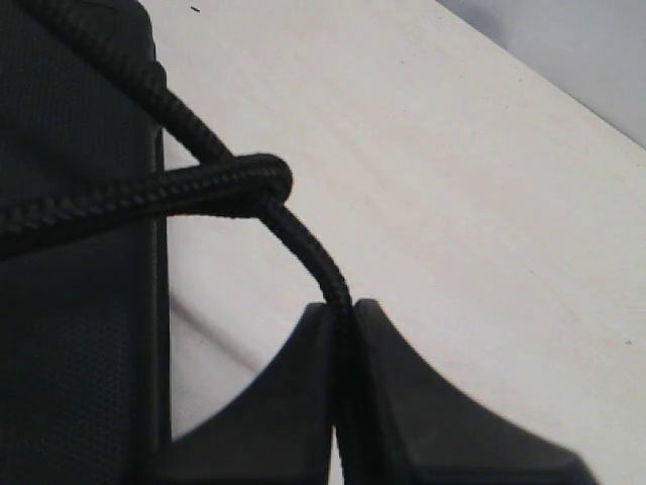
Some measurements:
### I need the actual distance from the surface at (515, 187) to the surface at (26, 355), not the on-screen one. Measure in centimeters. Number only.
26.8

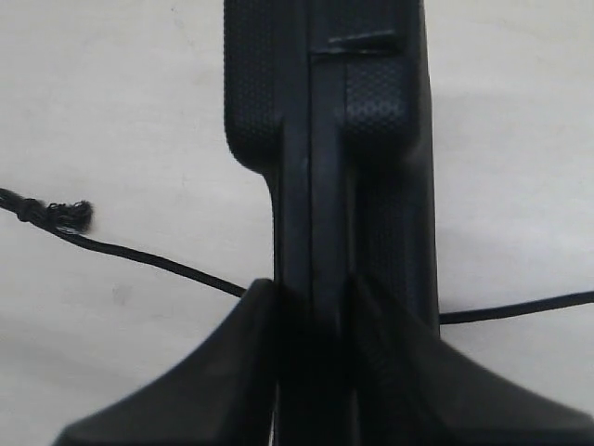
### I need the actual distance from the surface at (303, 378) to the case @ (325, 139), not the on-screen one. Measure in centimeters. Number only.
5.9

